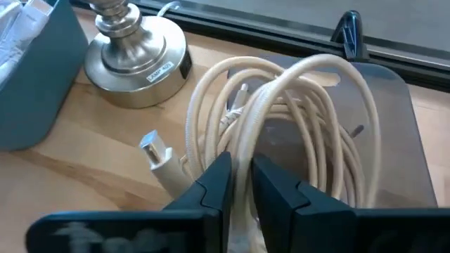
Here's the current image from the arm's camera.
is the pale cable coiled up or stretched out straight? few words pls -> coiled up in loops
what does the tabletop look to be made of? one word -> wood
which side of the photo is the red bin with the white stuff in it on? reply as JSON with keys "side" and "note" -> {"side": "left", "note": "the bin is blue-grey, not red"}
